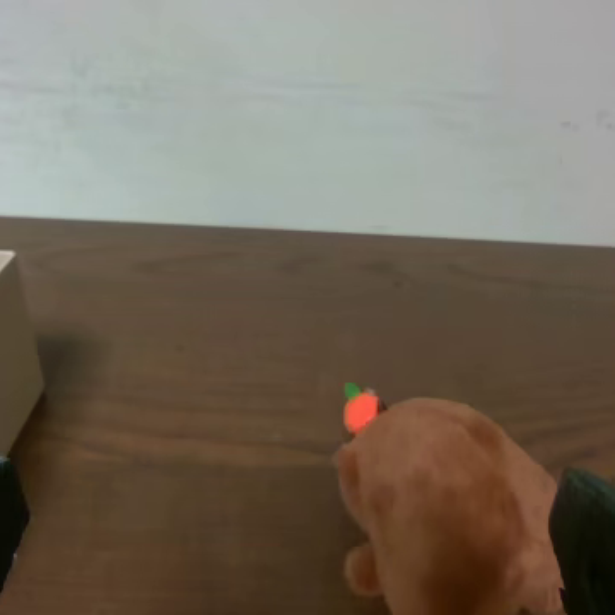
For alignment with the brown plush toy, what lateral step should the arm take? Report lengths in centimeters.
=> 6.5 right
